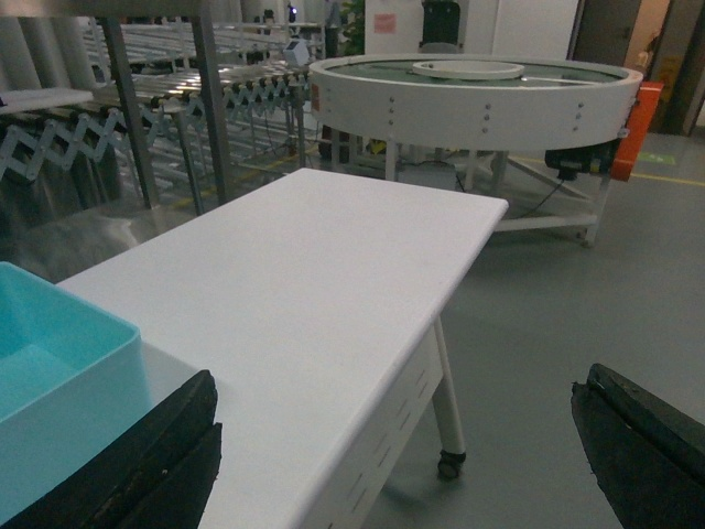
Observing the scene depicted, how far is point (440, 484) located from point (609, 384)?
1.22 meters

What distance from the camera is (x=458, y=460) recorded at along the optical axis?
1.15 meters

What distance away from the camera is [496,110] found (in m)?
1.69

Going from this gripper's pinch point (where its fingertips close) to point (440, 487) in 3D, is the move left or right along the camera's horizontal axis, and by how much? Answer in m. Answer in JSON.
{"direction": "right", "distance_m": 0.200}

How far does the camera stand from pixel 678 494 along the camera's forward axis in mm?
75

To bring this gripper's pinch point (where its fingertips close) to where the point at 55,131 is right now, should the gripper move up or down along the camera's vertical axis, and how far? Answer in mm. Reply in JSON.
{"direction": "up", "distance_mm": 503}

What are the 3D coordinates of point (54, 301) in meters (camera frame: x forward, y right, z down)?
(0.422, -0.290, 0.025)

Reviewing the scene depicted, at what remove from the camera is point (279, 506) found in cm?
33.4

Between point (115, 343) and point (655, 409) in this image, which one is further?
point (115, 343)

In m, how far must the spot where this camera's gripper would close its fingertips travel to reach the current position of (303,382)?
0.36

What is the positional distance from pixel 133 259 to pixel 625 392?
721 mm

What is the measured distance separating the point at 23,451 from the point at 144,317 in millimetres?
260

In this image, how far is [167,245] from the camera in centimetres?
72.5

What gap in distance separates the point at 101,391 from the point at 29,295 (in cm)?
20.1

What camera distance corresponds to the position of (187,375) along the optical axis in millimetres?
456

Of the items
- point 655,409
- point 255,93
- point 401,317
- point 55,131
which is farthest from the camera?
point 255,93

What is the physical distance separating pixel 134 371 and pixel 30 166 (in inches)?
56.58

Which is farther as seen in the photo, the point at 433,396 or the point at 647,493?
the point at 433,396

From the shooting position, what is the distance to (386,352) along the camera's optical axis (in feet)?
1.59

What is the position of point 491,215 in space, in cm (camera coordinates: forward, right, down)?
(81.8, 24.1, -11.0)

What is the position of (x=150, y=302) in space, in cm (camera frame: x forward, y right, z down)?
(57.6, -27.2, 3.5)

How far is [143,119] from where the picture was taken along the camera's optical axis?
68.67 inches

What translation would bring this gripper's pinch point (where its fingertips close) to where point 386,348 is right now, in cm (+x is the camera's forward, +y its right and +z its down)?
(39.1, 1.9, 5.9)

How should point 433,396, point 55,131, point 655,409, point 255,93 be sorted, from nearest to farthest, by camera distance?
point 655,409 → point 433,396 → point 55,131 → point 255,93

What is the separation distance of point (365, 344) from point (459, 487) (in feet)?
2.83

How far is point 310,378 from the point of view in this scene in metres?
0.45
